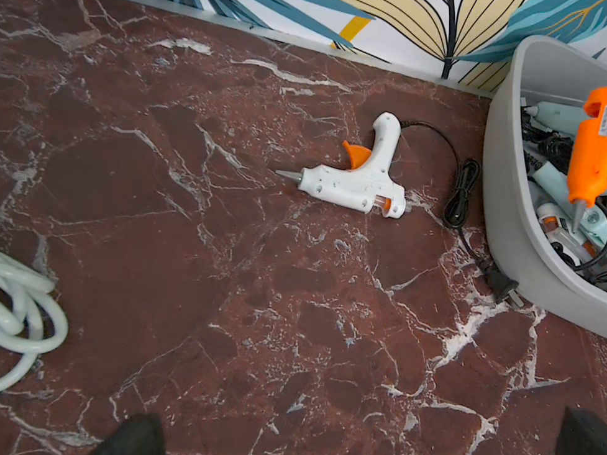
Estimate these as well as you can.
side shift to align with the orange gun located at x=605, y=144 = right: 20.4 cm
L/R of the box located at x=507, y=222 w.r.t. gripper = right
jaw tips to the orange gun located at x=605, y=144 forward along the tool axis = 26.5 cm
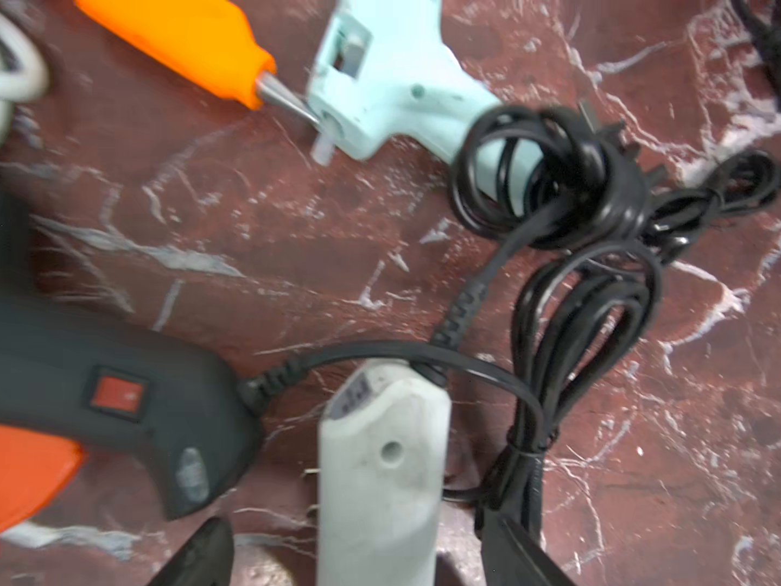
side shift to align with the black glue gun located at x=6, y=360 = left: 9.2 cm
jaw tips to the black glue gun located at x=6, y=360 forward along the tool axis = 1.9 cm
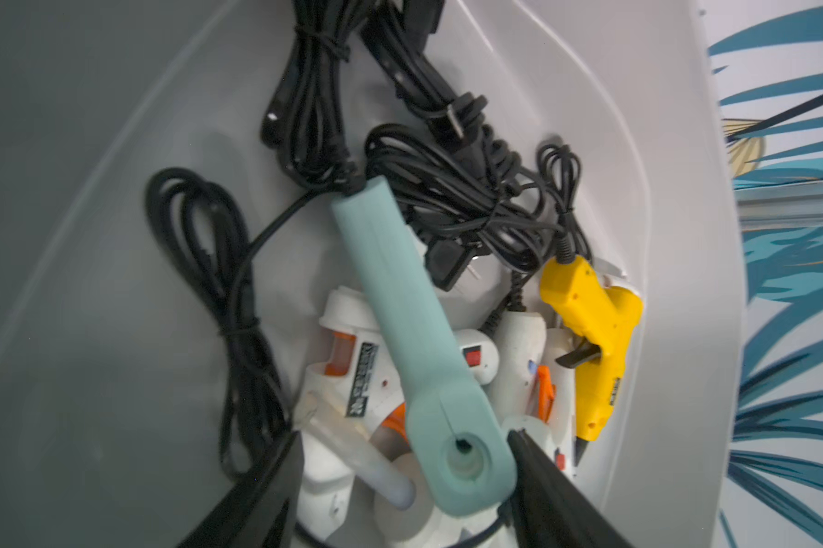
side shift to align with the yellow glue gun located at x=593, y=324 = right: 12.8 cm
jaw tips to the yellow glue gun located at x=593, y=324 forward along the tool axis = 11.0 cm
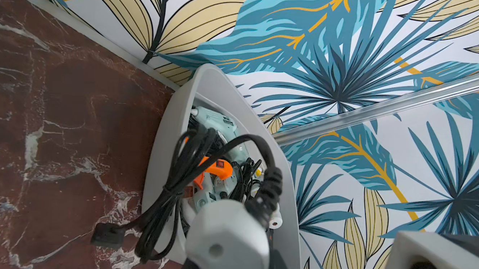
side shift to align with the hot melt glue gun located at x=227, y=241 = left: 0.2 cm
